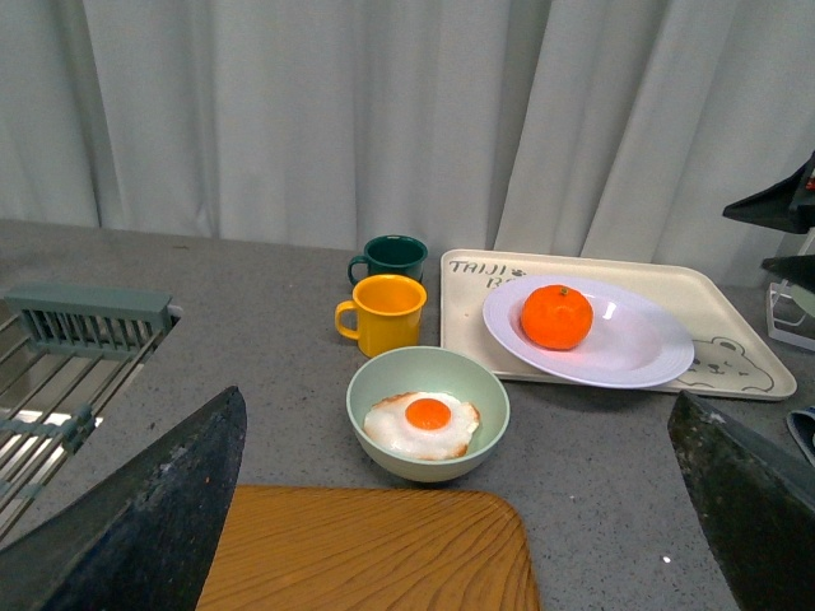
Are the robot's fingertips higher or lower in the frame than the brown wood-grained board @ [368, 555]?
Higher.
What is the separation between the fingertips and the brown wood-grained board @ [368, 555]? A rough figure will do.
0.29 meters.
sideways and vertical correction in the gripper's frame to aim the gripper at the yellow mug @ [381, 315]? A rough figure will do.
Left 0.03 meters, then down 0.19 meters.
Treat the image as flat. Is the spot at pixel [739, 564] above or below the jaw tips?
Below.
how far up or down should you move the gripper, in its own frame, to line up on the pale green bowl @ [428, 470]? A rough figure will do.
Down 0.22 meters.
